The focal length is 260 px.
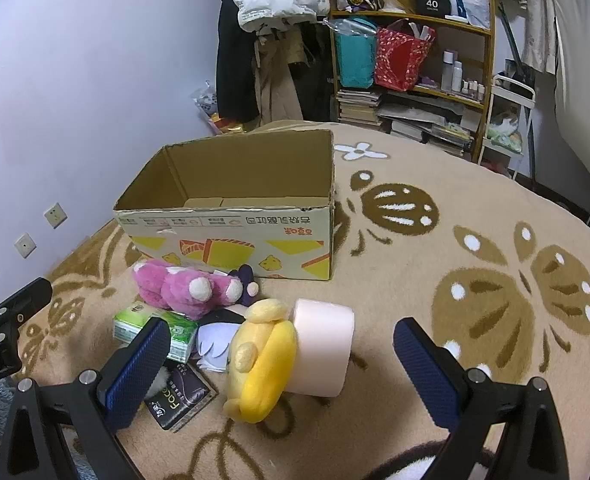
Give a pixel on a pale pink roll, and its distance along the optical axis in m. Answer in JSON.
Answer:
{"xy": [321, 353], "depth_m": 0.189}

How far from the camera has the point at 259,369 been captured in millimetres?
147

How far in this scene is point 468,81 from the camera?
79.8cm

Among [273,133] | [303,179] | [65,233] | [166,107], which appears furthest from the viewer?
[166,107]

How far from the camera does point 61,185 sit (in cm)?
76.2

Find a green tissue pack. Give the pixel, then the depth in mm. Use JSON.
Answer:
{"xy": [182, 332], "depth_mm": 205}

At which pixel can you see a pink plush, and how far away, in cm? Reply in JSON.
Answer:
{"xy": [184, 286], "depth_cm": 19.7}

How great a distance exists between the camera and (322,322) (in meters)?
0.198

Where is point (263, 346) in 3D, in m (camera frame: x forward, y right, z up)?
(0.156, -0.019, -0.067)

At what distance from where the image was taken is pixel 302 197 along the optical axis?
0.383 m

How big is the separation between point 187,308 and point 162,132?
1.163m

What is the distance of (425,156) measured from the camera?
470mm

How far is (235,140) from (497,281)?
0.385 m

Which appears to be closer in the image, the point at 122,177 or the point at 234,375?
the point at 234,375

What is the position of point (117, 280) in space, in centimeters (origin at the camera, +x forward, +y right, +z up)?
(32.7, -26.3, -6.0)

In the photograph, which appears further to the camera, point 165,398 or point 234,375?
point 165,398

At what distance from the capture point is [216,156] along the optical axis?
34.6 cm

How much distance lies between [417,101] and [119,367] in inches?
50.11

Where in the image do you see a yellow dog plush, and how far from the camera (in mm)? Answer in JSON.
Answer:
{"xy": [261, 370], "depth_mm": 147}

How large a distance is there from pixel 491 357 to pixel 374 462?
0.159 metres

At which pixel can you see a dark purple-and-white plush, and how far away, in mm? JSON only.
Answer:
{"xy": [219, 335], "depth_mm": 209}

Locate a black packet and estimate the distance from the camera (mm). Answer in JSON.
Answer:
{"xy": [177, 401], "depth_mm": 190}

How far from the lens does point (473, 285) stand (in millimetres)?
261
